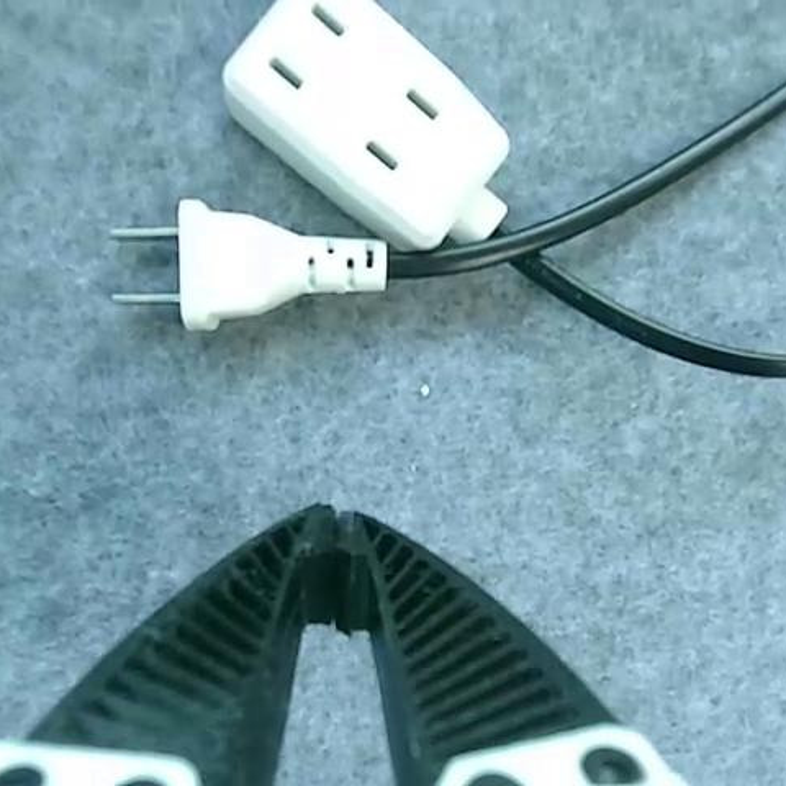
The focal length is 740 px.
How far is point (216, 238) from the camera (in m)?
0.137
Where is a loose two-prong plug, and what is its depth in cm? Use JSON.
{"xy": [243, 272], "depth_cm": 13.8}
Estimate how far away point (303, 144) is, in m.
0.134
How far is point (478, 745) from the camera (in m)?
0.081
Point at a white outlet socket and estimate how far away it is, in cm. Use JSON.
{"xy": [364, 118], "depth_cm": 13.4}
